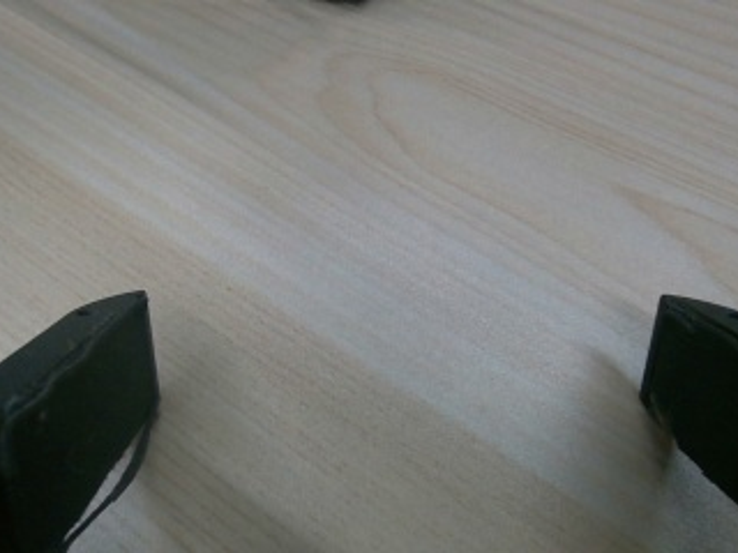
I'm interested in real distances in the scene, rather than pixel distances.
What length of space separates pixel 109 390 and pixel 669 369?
0.09 metres

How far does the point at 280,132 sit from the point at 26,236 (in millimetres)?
65

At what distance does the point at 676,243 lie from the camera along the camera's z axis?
0.12m

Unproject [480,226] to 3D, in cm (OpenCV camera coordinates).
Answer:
(2.6, -1.1, 11.7)

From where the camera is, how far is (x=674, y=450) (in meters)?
0.10

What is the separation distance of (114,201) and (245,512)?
7.7 cm

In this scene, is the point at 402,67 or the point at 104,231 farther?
the point at 402,67

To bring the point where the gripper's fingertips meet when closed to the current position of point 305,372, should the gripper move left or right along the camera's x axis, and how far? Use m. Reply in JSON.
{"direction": "left", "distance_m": 0.018}

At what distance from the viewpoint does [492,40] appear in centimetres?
14.6

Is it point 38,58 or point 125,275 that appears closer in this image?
point 125,275

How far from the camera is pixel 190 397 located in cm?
9.7

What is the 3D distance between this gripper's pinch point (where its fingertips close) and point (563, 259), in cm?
4.0

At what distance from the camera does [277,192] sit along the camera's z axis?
0.12 meters

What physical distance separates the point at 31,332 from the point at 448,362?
87 millimetres

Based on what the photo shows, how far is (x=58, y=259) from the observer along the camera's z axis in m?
0.11

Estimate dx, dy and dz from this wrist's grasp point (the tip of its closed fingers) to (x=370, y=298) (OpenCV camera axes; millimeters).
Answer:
(-5, -2, -5)

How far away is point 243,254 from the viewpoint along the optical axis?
11.2 cm

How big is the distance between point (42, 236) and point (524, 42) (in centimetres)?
13.8

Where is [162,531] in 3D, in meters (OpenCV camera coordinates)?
(-0.036, 0.045, 0.087)

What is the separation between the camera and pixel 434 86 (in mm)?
137

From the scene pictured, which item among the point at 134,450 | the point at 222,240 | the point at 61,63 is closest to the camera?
the point at 134,450

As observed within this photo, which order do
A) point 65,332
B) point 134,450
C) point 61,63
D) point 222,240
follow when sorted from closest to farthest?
1. point 65,332
2. point 134,450
3. point 222,240
4. point 61,63

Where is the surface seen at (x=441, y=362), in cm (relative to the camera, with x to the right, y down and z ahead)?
(1.5, 1.8, 10.2)

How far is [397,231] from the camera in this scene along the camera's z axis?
0.380 feet

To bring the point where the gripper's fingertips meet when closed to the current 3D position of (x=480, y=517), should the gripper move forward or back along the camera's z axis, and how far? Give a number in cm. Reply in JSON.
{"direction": "back", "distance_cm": 2.3}

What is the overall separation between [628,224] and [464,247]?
39 mm
